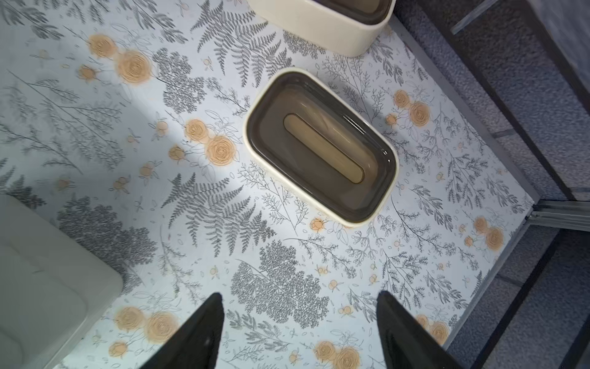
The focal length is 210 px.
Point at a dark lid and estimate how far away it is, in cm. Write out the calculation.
Position in the image: (306, 133)
Edges: (261, 97), (384, 195)
Apparent size = sqrt((384 - 261)^2 + (195 - 97)^2) = 157 px
Physical size ≈ 19.1 cm
Distance from the camera = focal length * physical size / apparent size = 210 * 19.1 / 157 = 25.5 cm
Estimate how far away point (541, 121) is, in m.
0.351
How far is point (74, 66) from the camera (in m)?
0.264
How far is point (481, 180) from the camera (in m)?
0.383
